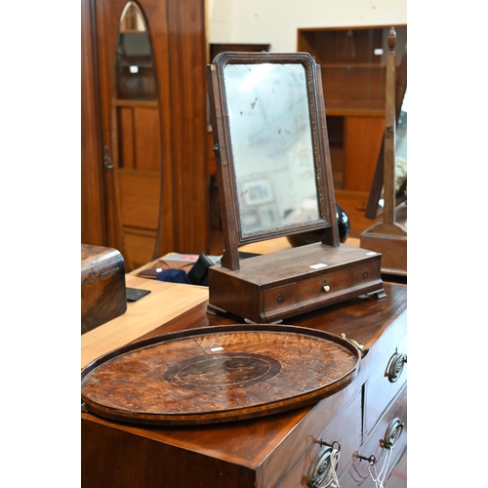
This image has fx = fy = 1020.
> Bigger object, the mirror glass at (270, 146) or the oval marquetry tray? answer pls
The oval marquetry tray
> How much length does the wooden mirror frame at (228, 159) have? Round it.
0.4 m
> Give your best guess for how wide the mirror glass at (270, 146) is. Round it.
0.2 m
> Estimate the true distance between the wooden mirror frame at (228, 159) and the oval marquetry tray at (218, 375). Round it.
0.6 m
